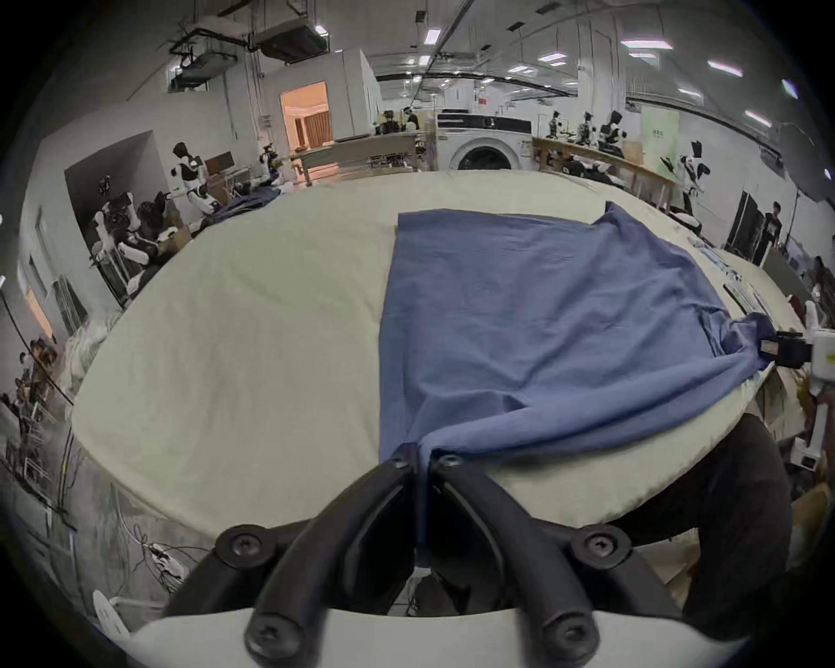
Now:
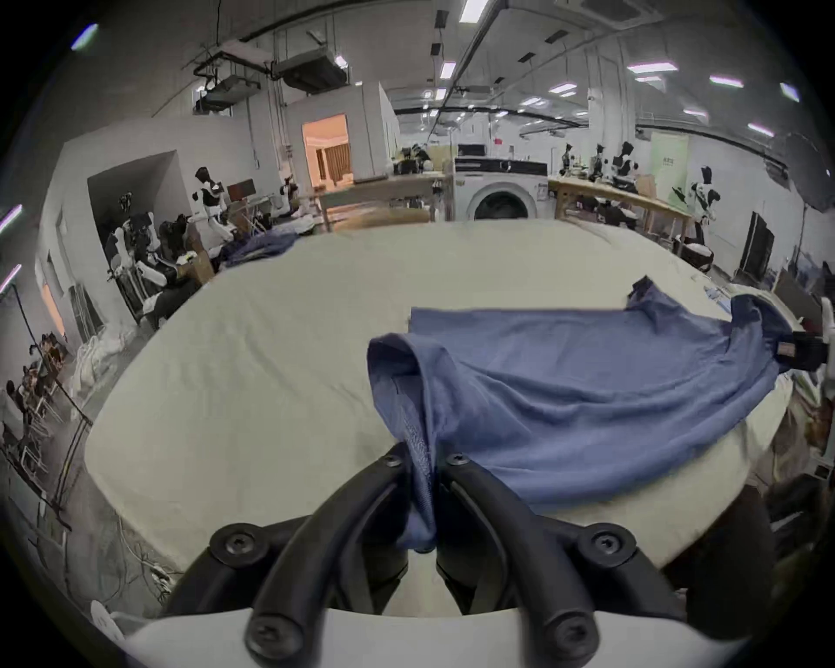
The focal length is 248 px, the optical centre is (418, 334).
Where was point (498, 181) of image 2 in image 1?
[481, 136]
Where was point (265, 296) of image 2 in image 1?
[249, 238]
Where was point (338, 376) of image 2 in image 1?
[322, 283]
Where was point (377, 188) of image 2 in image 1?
[359, 145]
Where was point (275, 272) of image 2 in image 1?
[258, 220]
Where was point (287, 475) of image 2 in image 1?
[265, 373]
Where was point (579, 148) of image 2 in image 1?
[566, 115]
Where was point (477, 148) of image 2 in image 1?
[461, 111]
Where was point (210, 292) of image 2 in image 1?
[193, 247]
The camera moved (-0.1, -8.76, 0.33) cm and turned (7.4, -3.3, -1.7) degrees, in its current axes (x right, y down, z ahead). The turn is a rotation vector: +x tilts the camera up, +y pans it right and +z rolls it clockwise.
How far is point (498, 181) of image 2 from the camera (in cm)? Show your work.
In image 1: (481, 136)
Lens distortion: too large to triangulate
Depth ≈ 118.7 cm
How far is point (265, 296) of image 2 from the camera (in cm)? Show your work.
In image 1: (249, 238)
Lens distortion: too large to triangulate
Depth ≈ 53.4 cm
